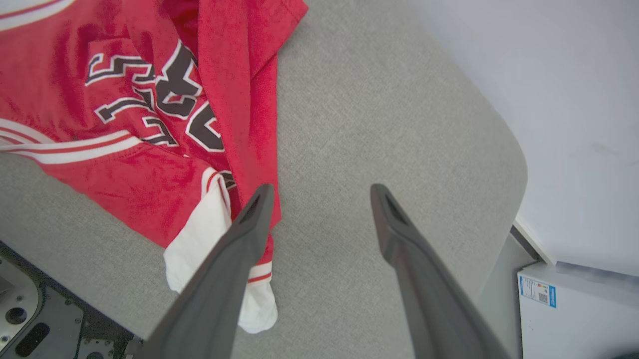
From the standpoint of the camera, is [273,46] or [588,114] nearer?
[273,46]

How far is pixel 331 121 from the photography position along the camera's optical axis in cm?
27.2

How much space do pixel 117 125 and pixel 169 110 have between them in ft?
0.141

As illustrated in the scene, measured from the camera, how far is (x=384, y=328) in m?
0.287

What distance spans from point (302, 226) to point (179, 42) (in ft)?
0.634

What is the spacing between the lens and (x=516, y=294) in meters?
0.878

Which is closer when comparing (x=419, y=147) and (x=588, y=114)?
(x=419, y=147)

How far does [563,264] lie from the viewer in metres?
0.762

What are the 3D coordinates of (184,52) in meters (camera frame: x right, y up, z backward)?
(-0.103, 0.097, -0.185)

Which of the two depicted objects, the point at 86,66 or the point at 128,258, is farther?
the point at 128,258

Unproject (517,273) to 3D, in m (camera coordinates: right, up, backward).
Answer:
(0.709, -0.344, -0.845)

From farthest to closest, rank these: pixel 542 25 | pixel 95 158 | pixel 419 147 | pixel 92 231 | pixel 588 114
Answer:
pixel 588 114 > pixel 542 25 > pixel 419 147 > pixel 92 231 > pixel 95 158

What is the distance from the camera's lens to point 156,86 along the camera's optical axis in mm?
190

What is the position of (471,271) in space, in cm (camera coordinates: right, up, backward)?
(21.5, -13.3, -33.7)

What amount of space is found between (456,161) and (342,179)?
0.176 meters

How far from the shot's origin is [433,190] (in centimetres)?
31.7

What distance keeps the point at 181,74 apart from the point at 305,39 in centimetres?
14.3

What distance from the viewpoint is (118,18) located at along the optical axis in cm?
20.2

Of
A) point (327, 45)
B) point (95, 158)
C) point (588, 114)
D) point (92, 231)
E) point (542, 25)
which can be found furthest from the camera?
point (588, 114)

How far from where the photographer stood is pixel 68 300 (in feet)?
1.240

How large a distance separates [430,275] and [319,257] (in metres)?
0.207

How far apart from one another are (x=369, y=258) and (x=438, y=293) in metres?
0.230

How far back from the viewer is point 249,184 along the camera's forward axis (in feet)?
0.697
